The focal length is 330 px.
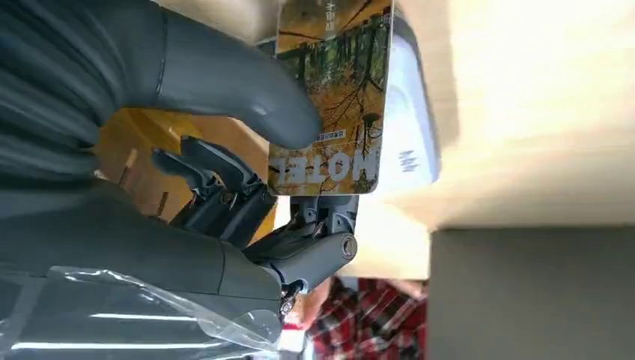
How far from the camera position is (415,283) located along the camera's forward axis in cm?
66.2

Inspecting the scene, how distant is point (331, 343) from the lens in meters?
0.665

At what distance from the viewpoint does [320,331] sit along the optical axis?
2.224ft

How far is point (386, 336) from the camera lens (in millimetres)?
655
